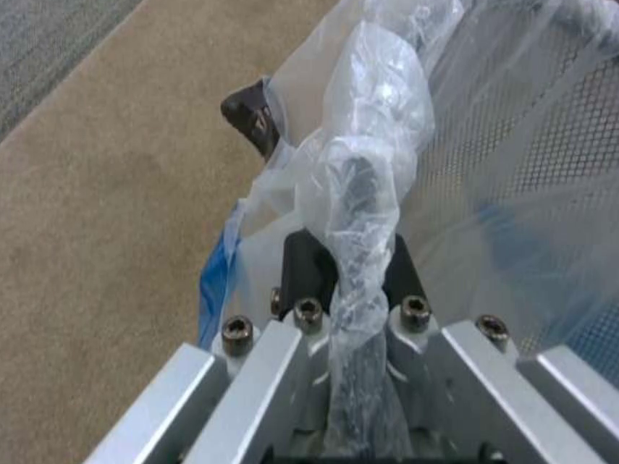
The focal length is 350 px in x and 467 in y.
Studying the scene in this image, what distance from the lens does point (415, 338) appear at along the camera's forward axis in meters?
0.094

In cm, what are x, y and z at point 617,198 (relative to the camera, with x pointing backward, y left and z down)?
(-19.0, -16.5, -1.3)

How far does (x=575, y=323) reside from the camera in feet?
0.718

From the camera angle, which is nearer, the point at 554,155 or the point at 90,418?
the point at 554,155

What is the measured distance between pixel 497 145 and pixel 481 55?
51mm

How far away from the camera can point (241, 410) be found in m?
0.069

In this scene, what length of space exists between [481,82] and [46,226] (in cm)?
49.7

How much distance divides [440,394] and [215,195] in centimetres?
45.4

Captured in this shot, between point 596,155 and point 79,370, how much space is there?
47.1cm

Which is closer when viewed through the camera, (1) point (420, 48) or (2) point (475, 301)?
(1) point (420, 48)

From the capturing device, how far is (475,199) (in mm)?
225

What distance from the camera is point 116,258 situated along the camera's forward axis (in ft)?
1.459

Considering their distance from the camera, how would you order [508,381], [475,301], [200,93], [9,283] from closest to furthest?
1. [508,381]
2. [475,301]
3. [9,283]
4. [200,93]

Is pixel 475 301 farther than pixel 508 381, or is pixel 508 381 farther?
pixel 475 301

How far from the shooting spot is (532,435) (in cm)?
6.2

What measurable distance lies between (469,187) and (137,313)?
14.78 inches

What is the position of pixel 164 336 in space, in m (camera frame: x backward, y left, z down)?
(-0.416, 0.168, 0.091)

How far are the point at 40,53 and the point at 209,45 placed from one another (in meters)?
0.262

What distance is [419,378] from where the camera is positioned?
0.094 metres

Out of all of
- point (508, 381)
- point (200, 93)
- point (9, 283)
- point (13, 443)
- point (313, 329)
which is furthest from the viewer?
point (200, 93)

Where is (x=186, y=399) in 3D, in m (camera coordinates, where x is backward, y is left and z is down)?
(-0.074, 0.025, 0.026)

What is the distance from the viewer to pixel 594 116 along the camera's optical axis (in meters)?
0.180

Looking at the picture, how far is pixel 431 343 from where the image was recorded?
8.9 cm
